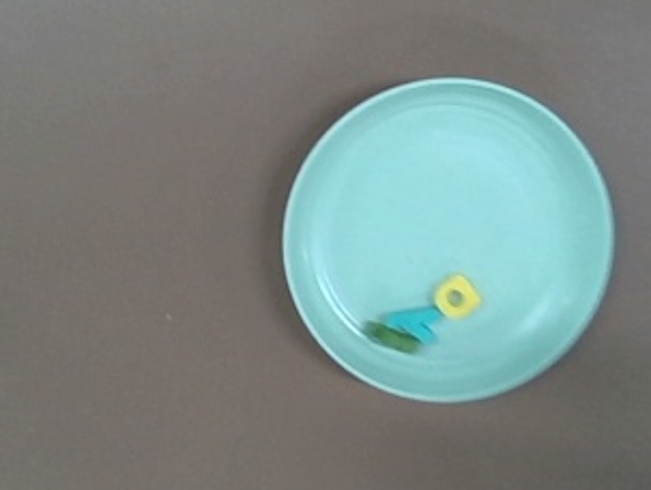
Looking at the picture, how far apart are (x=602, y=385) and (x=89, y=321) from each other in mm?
336

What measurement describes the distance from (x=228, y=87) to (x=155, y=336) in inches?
6.56

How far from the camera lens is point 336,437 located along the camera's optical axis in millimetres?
550

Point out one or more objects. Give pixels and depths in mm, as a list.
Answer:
- green plate (450,181): 515 mm

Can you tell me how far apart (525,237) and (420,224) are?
66 mm

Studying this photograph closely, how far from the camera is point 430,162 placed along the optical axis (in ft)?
1.681

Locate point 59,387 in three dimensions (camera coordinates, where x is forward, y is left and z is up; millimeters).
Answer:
(544, 175, -94)

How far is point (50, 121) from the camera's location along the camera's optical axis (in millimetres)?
513

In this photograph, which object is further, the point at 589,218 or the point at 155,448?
the point at 155,448

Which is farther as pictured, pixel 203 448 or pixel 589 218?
pixel 203 448

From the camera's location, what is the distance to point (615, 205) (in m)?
0.524

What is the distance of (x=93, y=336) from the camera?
538 millimetres

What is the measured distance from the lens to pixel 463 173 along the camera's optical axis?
51.4 cm

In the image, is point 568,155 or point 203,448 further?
point 203,448

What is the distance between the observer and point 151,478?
0.555 metres

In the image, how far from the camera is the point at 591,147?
517 mm

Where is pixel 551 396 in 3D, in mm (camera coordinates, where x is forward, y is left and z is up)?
(545, -147, -99)

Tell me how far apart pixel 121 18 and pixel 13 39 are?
6.8cm
